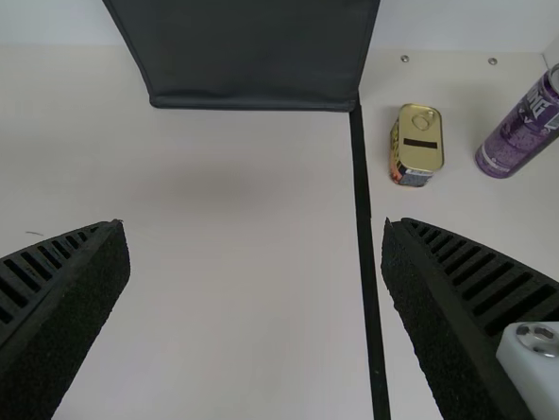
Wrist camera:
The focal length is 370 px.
[request] Report the depth value at the point at x=453, y=50. In m, please.
[reply] 0.590m
[request] Distance of the point at x=25, y=306 relative to the point at x=12, y=230? In m, please.
[reply] 0.472m
[request] For my depth test, please say which of the point at x=274, y=36 and the point at x=25, y=306 is the farther object.
[reply] the point at x=274, y=36
[request] Check the photo: how much farther is the point at x=389, y=47 than the point at x=215, y=257? In m, please.
[reply] 0.143m
[request] I need to know which of the point at x=12, y=230 and the point at x=292, y=365 is farther from the camera.
[reply] the point at x=12, y=230
[request] What is the true 3D distance from the point at x=215, y=257 to the point at x=292, y=365? In m, please.
[reply] 0.149m
